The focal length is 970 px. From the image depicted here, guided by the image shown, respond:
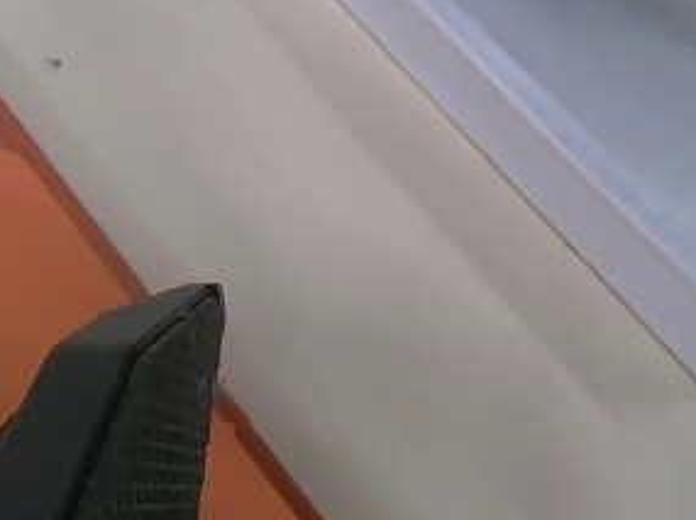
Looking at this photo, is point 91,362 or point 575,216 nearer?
point 91,362

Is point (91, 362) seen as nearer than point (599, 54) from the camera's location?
Yes

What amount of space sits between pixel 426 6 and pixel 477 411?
0.091m

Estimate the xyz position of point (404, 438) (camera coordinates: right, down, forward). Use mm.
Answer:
(10, 32, 175)

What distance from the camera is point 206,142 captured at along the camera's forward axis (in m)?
0.205

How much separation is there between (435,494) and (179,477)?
9.0 centimetres

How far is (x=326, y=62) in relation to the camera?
0.224 m

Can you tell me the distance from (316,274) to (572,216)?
5.6 centimetres

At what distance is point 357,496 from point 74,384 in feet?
0.323

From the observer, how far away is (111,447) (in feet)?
0.233

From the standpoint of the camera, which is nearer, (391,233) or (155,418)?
(155,418)

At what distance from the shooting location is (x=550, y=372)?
190 millimetres

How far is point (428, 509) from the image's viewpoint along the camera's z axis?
168mm

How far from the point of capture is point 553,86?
8.71 inches

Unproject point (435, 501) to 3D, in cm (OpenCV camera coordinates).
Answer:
(1.5, 4.2, 16.9)

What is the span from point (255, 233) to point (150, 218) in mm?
21

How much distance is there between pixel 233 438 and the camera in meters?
0.161

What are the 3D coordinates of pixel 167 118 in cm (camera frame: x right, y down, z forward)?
(-3.8, -3.0, 20.6)

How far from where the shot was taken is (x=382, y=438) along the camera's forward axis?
17.4 centimetres

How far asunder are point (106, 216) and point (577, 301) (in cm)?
9.7

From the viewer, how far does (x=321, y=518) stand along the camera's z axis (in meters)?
0.156
